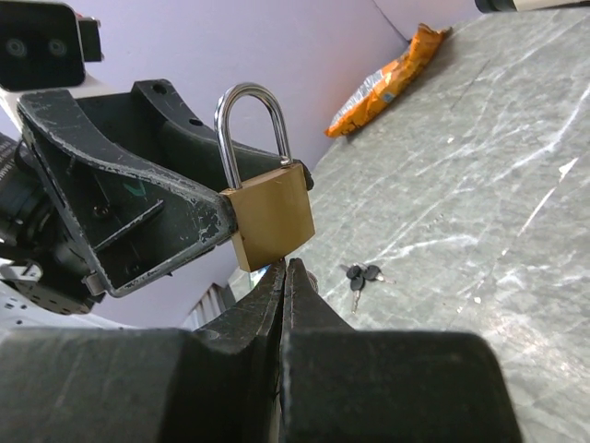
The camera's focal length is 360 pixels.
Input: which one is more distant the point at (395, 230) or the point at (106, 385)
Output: point at (395, 230)
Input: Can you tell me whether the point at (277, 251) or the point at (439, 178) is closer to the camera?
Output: point at (277, 251)
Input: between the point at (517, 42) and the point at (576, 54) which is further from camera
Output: point at (517, 42)
